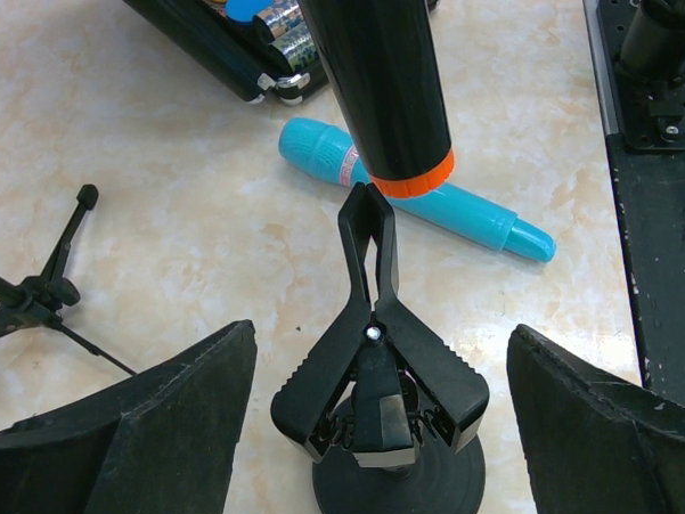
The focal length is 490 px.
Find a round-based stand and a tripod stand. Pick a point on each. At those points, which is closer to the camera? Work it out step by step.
Round-based stand: pixel (386, 507), depth ≈ 29.8 cm
Tripod stand: pixel (31, 301), depth ≈ 33.9 cm
Depths: 29.8 < 33.9
Closer: round-based stand
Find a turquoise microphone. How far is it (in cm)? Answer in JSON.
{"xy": [316, 147], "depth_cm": 39.6}
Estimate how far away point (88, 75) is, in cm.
50.6
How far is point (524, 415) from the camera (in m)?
0.129
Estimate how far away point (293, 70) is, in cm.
44.3
